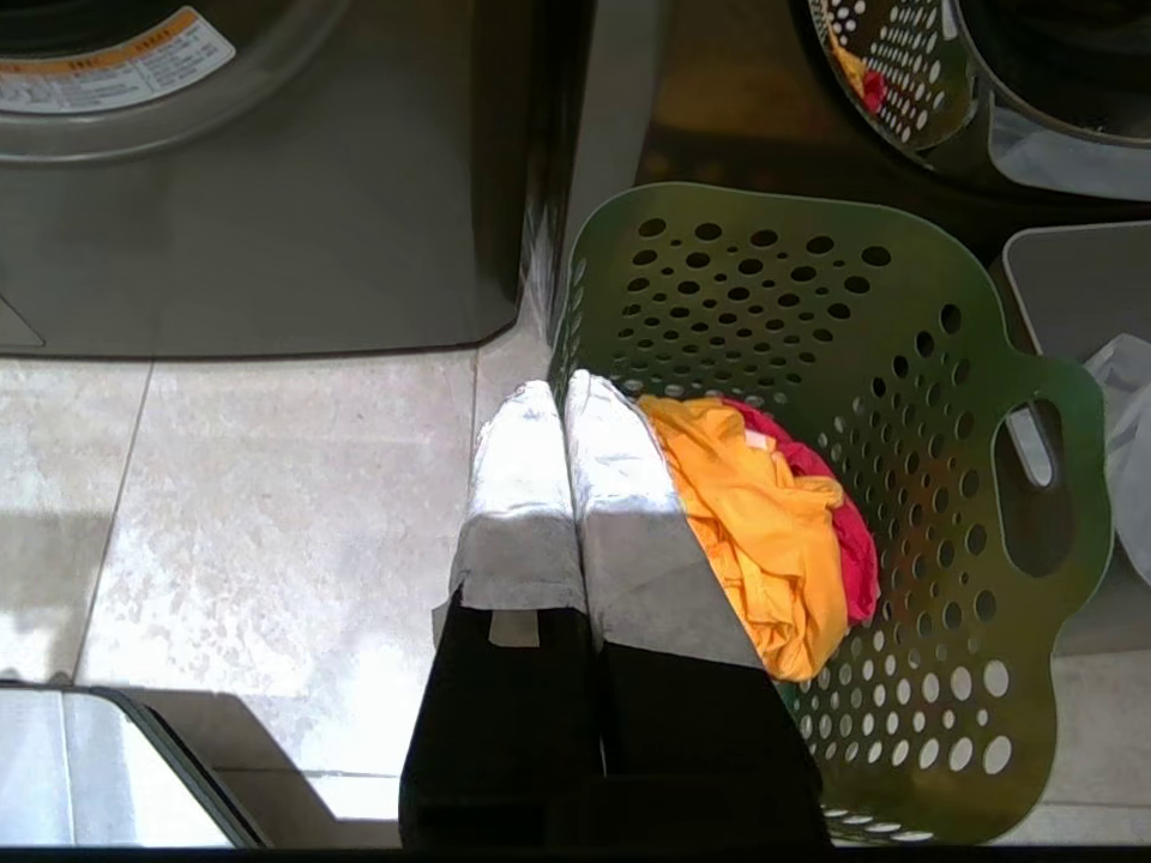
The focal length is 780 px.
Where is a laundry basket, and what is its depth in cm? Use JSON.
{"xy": [806, 307], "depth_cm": 59.8}
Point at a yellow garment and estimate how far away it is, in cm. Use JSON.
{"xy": [758, 507], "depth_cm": 52.3}
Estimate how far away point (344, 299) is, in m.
0.710
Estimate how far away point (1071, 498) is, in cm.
38.9
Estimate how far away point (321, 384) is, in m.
0.797
